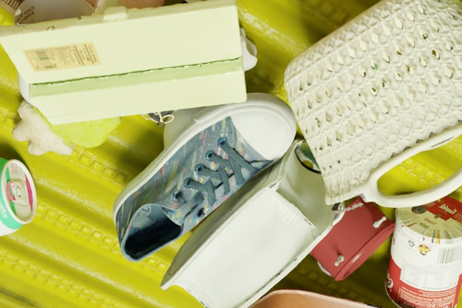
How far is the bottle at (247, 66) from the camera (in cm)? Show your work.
Endpoints: (157, 123), (251, 40)
Real span ≈ 12.8 cm
Apparent span = sqrt((251 - 157)^2 + (123 - 40)^2) = 125 px
Focal length ≈ 660 px
Depth = focal length * real span / apparent span = 660 * 12.8 / 125 = 67.6 cm
